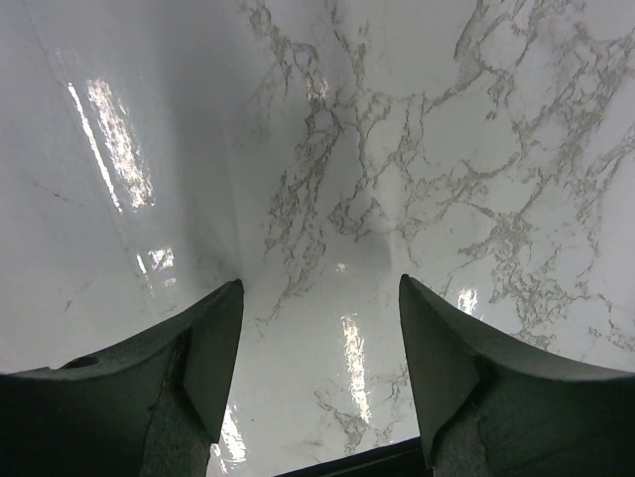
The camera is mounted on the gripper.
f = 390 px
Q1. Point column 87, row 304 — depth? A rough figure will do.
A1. about 0.14 m

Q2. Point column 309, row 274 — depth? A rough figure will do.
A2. about 0.16 m

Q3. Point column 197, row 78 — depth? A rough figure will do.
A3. about 0.12 m

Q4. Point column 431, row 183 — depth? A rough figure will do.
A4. about 0.15 m

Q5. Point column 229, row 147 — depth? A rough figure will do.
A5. about 0.13 m

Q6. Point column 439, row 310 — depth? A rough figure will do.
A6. about 0.11 m

